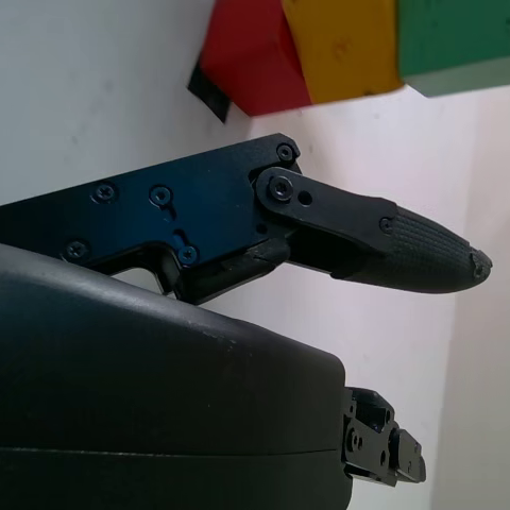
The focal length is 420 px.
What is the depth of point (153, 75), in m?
0.179
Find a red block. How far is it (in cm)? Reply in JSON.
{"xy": [249, 58], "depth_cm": 18.6}
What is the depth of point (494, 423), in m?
0.667
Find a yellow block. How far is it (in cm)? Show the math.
Location: (345, 37)
Endpoints: (298, 51), (396, 44)
Size in pixels = sqrt((396 - 298)**2 + (51 - 44)**2) = 98 px
True size ~ 4.3 cm
Distance from the camera = focal length * true size / size in pixels = 420 * 4.3 / 98 = 18.4 cm
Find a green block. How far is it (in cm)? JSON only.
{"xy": [458, 45], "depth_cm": 16.0}
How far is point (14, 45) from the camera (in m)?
0.134
